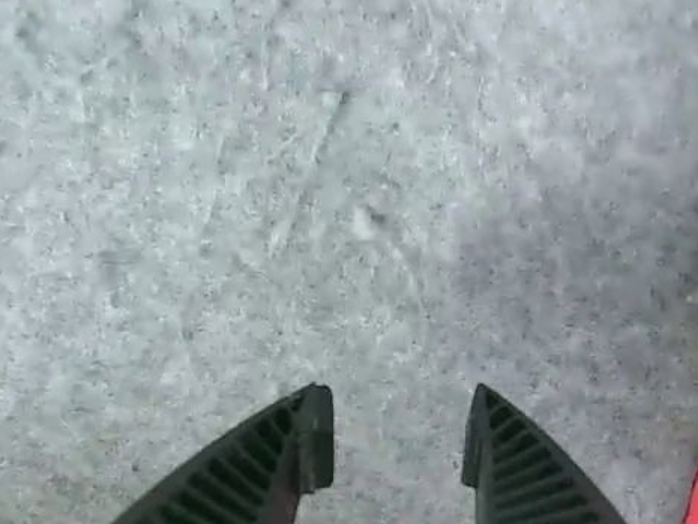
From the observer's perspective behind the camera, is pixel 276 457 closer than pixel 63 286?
Yes

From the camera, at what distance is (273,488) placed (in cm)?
10.2

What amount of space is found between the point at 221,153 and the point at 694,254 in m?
0.15

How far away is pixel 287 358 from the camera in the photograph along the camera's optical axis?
0.708 ft

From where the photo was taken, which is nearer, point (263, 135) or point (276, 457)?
point (276, 457)

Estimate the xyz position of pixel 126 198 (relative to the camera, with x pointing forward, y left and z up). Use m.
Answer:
(0.203, 0.065, 0.018)

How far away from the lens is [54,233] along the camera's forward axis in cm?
20.3

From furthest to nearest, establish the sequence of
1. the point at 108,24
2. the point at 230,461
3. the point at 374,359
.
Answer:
the point at 374,359, the point at 108,24, the point at 230,461

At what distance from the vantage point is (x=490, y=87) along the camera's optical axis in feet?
0.66

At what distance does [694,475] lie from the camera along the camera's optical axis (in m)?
0.23

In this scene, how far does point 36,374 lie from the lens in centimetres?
21.2

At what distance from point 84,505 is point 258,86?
145mm

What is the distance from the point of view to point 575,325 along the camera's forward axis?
21.9 cm

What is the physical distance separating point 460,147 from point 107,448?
0.479 ft

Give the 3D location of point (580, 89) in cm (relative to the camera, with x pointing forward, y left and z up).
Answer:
(20.3, -6.9, 5.2)

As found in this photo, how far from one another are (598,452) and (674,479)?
0.03m

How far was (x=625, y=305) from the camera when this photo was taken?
0.22 m

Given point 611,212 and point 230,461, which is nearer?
point 230,461

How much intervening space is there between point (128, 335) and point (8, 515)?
7.4cm

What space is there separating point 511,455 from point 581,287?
12.0 cm

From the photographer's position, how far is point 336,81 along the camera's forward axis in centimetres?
19.9

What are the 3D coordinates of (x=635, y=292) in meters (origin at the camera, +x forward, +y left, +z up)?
(0.218, -0.094, -0.010)

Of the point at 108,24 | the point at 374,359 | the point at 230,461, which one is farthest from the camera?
the point at 374,359
